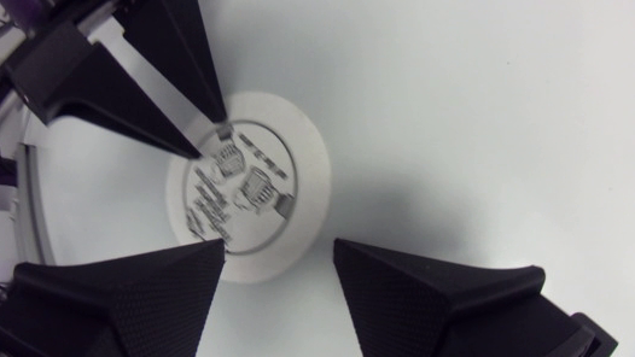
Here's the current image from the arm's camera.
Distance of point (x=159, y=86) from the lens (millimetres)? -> 168
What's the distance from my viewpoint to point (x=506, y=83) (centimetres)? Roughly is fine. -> 10
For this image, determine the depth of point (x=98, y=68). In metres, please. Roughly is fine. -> 0.07
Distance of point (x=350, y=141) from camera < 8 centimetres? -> no
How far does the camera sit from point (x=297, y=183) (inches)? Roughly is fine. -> 5
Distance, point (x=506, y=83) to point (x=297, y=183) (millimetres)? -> 115
